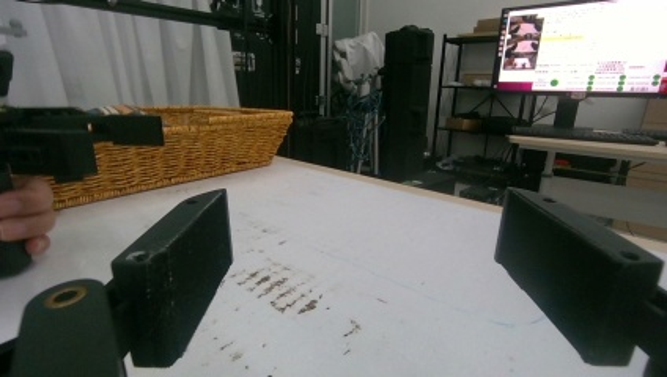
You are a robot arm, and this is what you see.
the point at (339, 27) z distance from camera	292.6 centimeters.
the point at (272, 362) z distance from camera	17.3 centimeters.
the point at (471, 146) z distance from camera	304.6 centimeters.
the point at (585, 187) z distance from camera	147.6 centimeters.
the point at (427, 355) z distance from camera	17.9 centimeters.
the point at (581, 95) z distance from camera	132.5 centimeters.
